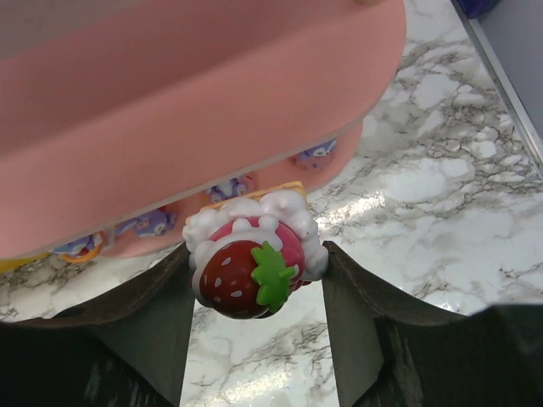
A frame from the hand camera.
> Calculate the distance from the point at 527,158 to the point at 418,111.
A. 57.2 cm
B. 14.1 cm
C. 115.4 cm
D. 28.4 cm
B.
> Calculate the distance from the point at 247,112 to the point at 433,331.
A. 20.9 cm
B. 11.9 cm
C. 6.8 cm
A.
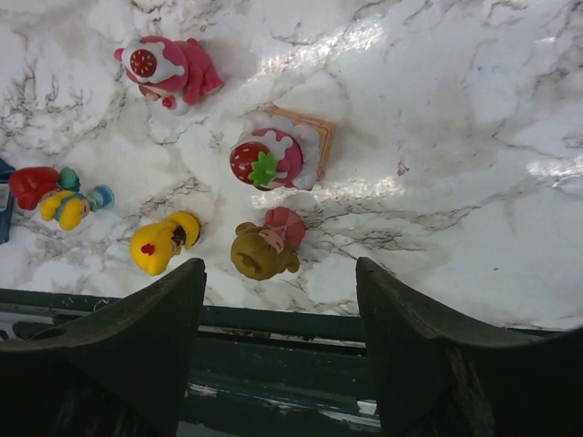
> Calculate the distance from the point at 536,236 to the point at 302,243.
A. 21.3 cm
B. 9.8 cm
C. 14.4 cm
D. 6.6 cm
C.
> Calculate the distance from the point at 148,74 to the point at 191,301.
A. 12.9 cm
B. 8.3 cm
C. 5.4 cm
A.
